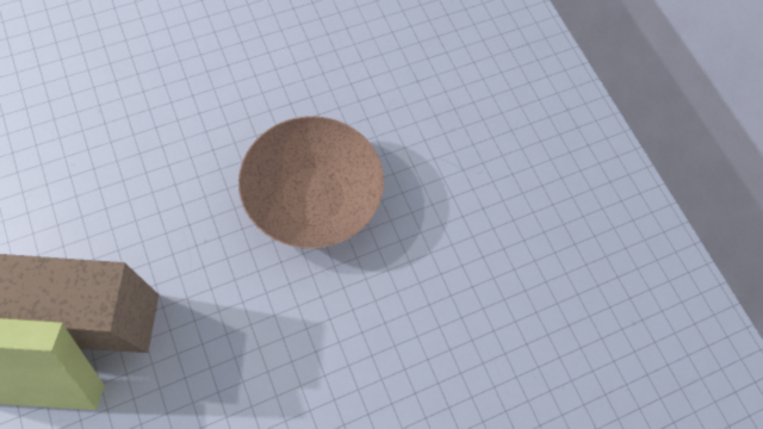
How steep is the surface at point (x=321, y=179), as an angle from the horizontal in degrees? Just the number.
0
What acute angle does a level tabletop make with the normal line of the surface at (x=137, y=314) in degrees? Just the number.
0
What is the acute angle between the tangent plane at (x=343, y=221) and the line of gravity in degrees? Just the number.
50
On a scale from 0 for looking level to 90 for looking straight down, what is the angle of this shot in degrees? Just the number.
68
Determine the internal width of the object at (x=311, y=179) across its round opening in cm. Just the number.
11.1
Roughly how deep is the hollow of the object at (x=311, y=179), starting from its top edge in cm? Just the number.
3.3
